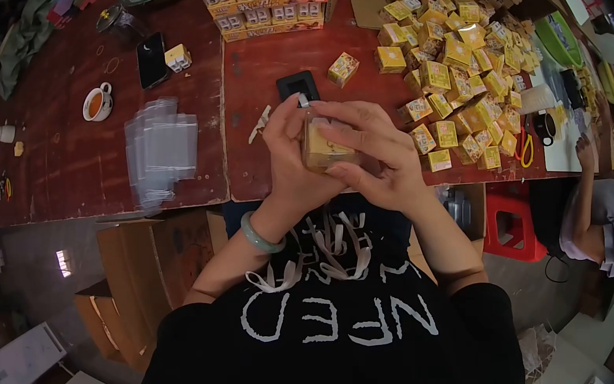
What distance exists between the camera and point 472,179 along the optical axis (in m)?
0.428

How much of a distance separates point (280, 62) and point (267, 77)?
0.138 feet

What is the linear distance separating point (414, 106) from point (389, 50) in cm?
12.5

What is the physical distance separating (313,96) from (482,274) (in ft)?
1.256

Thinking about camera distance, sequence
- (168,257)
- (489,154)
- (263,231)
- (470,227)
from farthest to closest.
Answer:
1. (470,227)
2. (168,257)
3. (489,154)
4. (263,231)

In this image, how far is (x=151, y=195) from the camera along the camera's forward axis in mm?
394

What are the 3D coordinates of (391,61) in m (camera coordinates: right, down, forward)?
(0.160, -0.244, 0.382)

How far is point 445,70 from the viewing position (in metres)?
0.341

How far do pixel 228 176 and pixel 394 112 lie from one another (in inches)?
13.36

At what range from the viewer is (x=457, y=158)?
0.422 metres

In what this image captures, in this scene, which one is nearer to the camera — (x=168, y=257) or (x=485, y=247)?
(x=168, y=257)

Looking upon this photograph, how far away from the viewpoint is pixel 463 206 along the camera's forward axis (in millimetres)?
914

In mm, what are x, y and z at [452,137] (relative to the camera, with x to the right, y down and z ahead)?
(281, -107, 392)

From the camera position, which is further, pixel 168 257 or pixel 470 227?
pixel 470 227

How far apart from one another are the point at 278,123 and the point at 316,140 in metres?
0.041

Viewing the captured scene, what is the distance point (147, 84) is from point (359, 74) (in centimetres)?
43.6

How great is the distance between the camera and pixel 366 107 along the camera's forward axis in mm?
219

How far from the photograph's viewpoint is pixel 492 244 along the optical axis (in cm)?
88.2

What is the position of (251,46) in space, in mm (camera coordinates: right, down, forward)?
(-108, -295, 411)

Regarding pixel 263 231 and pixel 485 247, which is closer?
pixel 263 231

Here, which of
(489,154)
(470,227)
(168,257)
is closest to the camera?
(489,154)

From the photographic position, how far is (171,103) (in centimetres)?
39.5

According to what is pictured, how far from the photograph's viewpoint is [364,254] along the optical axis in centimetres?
29.1
